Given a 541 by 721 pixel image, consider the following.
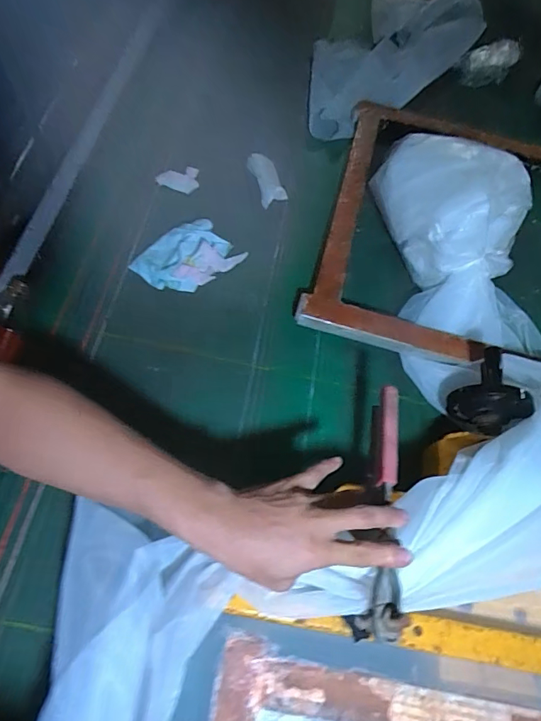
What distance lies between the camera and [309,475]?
1.394ft

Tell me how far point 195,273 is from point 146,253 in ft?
0.275

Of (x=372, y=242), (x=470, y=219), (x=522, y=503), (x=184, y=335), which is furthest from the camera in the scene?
(x=372, y=242)

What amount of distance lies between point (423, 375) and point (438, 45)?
31.86 inches

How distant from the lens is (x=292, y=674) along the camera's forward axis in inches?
16.30

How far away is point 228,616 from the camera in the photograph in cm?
42.7

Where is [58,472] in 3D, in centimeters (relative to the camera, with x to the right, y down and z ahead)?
(-18.2, 9.6, 38.5)

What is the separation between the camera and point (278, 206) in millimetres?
755

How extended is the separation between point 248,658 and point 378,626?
0.135 meters

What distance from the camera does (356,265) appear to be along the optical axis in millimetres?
755

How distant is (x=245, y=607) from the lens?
0.418 meters

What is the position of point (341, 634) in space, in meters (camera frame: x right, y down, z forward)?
(0.067, 0.256, 0.420)

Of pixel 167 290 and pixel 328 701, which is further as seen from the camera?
pixel 167 290

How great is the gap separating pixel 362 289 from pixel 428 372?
0.625ft

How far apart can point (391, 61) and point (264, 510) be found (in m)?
0.970

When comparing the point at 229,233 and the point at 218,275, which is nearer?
the point at 218,275

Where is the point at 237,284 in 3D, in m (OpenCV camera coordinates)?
(-0.051, -0.116, 0.690)

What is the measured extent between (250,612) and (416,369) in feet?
1.246

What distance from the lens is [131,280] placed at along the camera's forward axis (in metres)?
0.661

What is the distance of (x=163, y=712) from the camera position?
355 mm

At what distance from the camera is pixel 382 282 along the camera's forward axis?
0.735m

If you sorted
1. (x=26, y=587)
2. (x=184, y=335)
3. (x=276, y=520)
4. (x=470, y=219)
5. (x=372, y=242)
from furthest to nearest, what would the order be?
(x=372, y=242) > (x=184, y=335) > (x=470, y=219) > (x=26, y=587) > (x=276, y=520)

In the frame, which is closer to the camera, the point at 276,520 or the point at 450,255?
the point at 276,520
